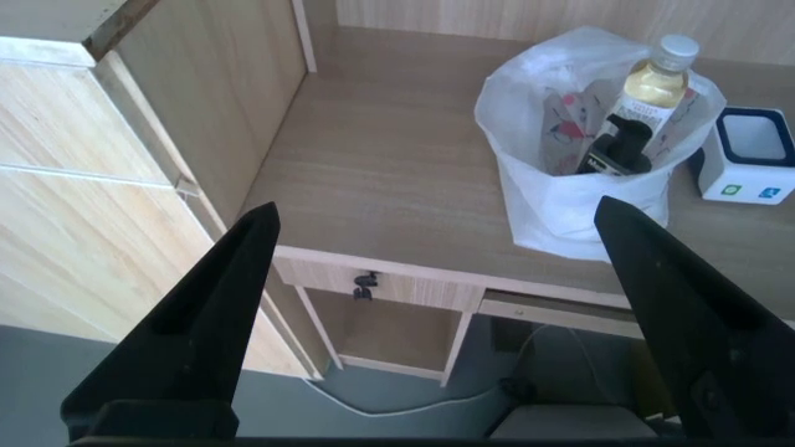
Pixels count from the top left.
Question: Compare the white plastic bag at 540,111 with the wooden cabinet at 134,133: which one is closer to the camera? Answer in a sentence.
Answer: The wooden cabinet is closer.

